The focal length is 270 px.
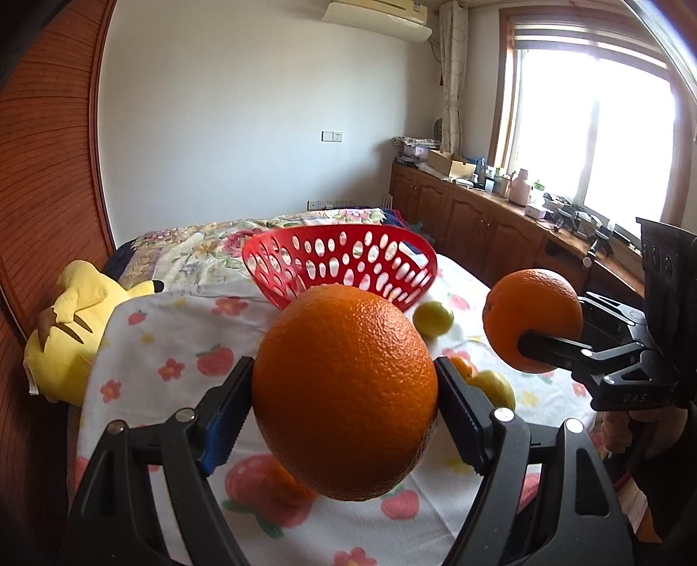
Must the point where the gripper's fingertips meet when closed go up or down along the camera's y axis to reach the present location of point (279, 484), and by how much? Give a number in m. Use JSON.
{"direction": "down", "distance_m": 0.110}

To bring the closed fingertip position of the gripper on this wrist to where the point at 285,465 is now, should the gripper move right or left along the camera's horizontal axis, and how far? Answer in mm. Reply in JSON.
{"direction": "left", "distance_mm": 23}

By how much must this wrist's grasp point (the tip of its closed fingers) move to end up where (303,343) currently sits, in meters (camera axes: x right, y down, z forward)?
(-0.014, -0.017, -0.047)

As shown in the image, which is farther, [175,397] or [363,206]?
[363,206]

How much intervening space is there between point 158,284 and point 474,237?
1649 millimetres

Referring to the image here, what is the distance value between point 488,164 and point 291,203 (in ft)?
5.26

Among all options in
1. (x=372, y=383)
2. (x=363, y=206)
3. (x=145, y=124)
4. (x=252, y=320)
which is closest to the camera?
(x=372, y=383)

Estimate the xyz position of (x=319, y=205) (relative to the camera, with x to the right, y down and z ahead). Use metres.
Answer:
(-0.228, -0.712, 2.199)

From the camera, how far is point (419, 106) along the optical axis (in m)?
1.92

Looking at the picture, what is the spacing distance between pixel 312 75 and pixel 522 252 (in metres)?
1.88

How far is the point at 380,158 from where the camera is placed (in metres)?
2.13

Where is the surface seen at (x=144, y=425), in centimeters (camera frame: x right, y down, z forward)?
(-21.1, 14.2, 19.2)

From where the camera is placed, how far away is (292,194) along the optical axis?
2054 millimetres

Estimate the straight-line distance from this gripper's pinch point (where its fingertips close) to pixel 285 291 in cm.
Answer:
25.8

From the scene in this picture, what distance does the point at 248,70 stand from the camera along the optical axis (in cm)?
133.7

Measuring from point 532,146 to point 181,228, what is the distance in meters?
2.33

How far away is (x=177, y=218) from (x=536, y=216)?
2473 millimetres

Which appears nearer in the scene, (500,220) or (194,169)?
(500,220)

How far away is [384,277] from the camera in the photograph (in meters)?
0.41

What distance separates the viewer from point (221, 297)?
386mm

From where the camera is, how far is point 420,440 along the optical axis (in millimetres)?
79

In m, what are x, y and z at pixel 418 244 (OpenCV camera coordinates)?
(0.103, -0.064, 0.369)

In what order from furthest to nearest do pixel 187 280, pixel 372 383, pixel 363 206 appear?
pixel 363 206 → pixel 187 280 → pixel 372 383

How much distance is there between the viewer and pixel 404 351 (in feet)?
0.29

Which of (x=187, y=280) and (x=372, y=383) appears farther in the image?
(x=187, y=280)

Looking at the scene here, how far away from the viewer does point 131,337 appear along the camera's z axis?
0.936 ft

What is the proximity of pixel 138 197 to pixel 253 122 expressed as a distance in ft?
3.54
